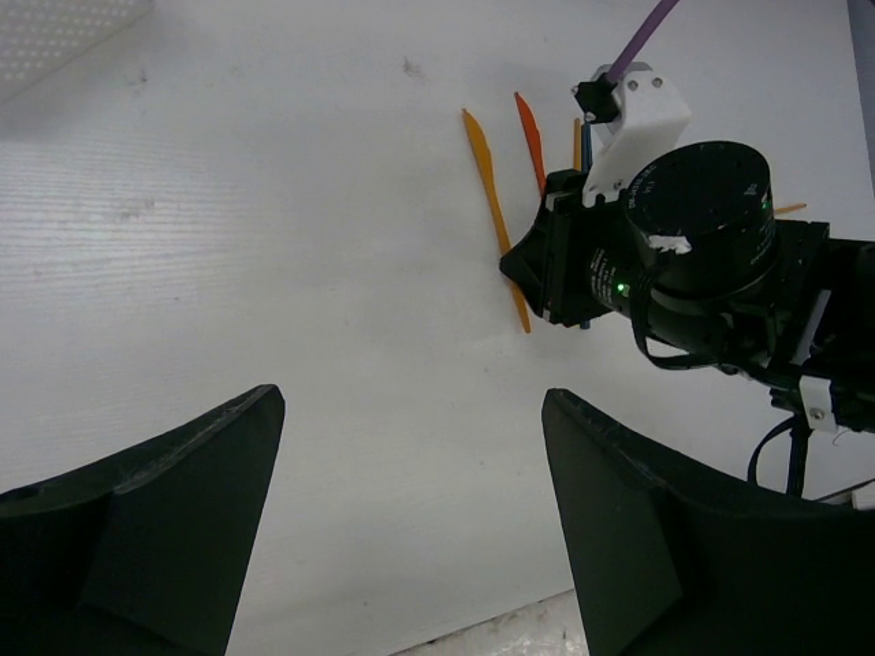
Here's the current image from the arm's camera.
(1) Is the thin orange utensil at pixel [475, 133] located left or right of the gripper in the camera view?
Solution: Right
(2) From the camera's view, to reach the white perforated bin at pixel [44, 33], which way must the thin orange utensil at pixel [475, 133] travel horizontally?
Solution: Left
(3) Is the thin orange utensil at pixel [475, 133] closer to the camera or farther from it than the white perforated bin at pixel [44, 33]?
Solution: Farther
